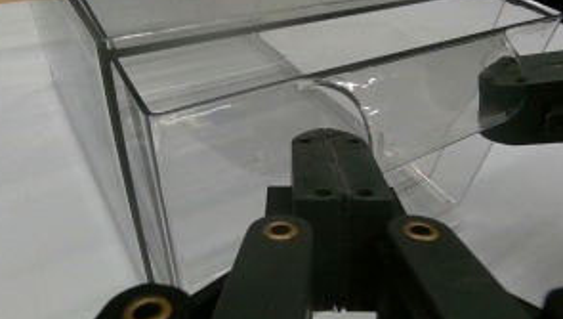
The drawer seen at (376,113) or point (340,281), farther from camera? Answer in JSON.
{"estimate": "drawer seen at (376,113)"}
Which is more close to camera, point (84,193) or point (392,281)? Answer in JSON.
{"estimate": "point (392,281)"}
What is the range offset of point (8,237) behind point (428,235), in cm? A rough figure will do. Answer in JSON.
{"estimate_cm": 11}
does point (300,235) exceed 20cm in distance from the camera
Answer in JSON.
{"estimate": false}
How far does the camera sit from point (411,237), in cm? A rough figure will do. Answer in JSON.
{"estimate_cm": 7}
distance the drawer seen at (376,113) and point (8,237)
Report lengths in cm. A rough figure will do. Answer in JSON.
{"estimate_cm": 17}
